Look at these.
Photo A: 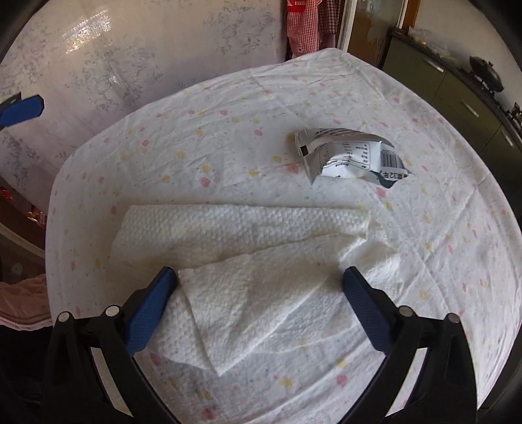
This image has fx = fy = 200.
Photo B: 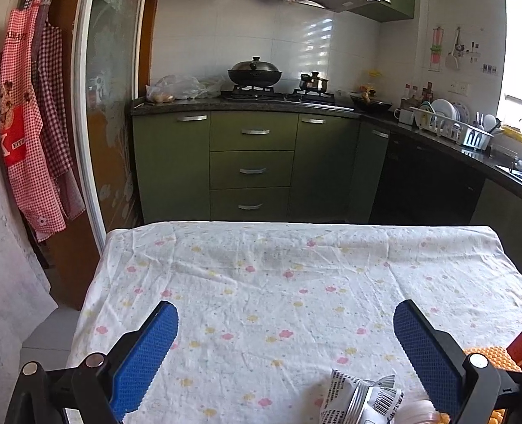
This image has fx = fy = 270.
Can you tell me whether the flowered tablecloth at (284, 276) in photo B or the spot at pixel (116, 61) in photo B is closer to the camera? the flowered tablecloth at (284, 276) in photo B
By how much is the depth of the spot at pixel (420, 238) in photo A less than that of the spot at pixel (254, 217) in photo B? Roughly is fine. 144 cm
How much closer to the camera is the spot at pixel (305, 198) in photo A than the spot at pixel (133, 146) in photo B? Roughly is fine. 116 cm
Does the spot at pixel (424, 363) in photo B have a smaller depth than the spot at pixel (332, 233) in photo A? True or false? true
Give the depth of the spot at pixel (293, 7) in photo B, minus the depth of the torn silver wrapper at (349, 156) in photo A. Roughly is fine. 134 cm
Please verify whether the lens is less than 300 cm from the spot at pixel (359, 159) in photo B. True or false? true
